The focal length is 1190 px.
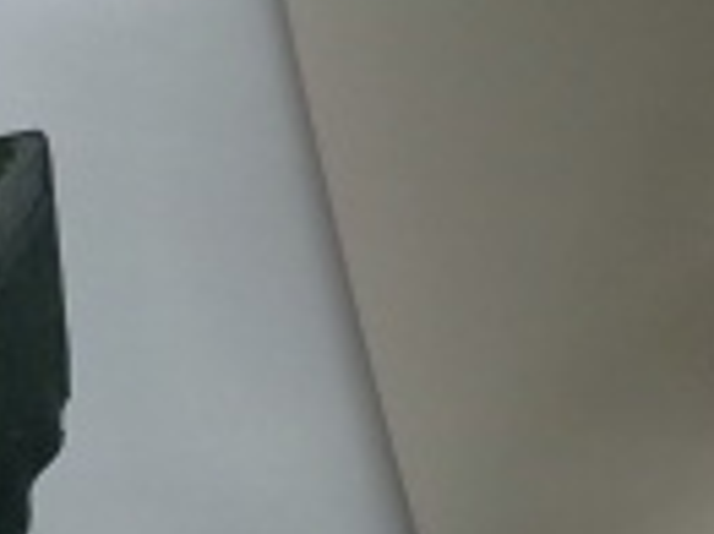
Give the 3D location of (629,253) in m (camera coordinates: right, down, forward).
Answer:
(0.033, -0.002, 0.144)

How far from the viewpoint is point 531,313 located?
171mm

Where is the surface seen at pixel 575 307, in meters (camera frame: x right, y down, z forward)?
(0.029, 0.005, 0.158)

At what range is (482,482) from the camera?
0.620 feet

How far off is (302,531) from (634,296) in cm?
9.6

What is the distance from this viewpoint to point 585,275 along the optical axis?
15.5 centimetres

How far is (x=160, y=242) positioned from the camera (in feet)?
0.83

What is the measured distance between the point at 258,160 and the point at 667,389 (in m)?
0.15

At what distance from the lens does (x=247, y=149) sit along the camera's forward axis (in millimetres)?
281

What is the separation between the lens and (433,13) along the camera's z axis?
0.21 metres

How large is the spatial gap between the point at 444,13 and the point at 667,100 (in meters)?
0.08

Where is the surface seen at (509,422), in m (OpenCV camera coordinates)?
(0.023, 0.023, 0.178)

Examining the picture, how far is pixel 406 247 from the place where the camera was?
220 millimetres

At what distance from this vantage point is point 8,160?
10.0 cm

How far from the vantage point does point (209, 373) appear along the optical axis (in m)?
0.23

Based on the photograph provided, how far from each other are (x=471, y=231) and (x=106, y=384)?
81 mm
